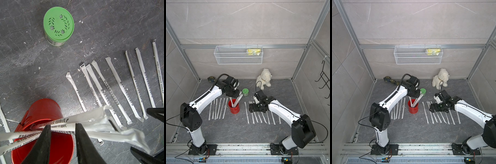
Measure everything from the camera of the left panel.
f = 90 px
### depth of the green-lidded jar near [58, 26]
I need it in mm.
Approximately 190 mm.

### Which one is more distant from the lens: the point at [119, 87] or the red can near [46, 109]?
The point at [119, 87].

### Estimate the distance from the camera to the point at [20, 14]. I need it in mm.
Approximately 196 mm.

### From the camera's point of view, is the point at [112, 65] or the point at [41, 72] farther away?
The point at [112, 65].

